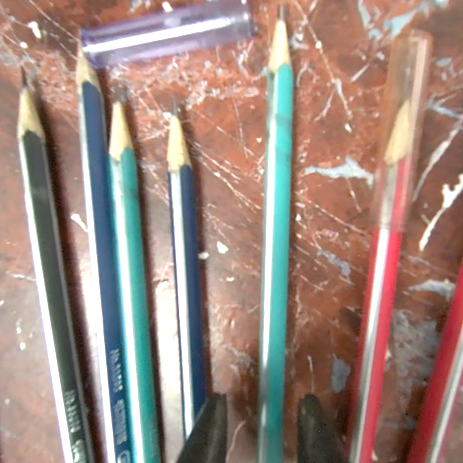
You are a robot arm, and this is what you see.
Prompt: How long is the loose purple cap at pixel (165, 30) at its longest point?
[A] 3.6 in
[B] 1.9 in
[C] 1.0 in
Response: B

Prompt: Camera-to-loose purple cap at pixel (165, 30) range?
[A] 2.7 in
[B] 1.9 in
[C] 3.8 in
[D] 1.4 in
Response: C

